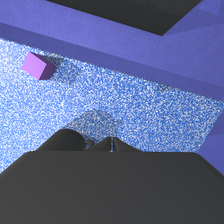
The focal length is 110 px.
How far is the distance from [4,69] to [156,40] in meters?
0.873

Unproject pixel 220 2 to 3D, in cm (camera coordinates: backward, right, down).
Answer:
(-70.3, 68.9, -69.9)

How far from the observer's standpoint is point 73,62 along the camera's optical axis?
20.5cm

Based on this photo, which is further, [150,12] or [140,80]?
[150,12]

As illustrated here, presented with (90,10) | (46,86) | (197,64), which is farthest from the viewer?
(197,64)

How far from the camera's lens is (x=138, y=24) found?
0.700 m

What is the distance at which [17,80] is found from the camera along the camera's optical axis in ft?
0.715

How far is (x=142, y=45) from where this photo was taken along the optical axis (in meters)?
0.787

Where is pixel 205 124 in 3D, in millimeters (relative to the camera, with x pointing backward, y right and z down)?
(-233, 197, 26)

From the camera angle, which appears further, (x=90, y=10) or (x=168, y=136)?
(x=90, y=10)

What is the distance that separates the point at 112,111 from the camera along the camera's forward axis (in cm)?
23.1

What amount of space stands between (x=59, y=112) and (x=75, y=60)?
0.365ft

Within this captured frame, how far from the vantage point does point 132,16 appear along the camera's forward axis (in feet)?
2.072

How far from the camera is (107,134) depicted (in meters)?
0.247

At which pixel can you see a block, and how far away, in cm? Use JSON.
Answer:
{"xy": [38, 66], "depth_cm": 18.0}

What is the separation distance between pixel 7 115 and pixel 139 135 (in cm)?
29.3

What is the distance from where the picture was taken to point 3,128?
0.824 ft

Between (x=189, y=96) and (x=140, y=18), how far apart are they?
65.5cm
